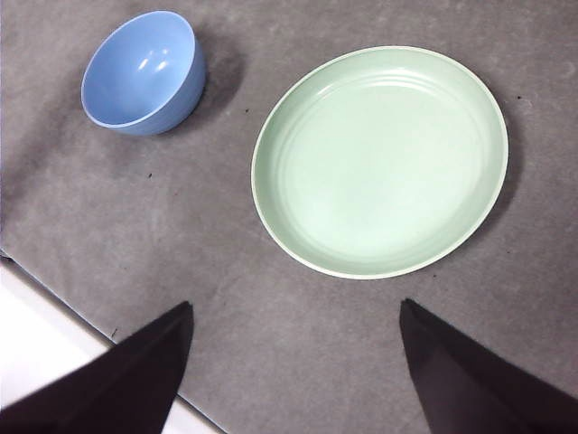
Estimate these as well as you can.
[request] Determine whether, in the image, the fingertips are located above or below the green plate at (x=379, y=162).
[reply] below
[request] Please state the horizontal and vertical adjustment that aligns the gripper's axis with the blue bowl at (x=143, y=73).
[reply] left by 0.173 m, then up by 0.054 m
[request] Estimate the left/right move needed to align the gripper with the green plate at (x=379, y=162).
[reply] right by 0.070 m
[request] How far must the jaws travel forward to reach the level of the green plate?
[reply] roughly 0.233 m
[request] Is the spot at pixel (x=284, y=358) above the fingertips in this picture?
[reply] no
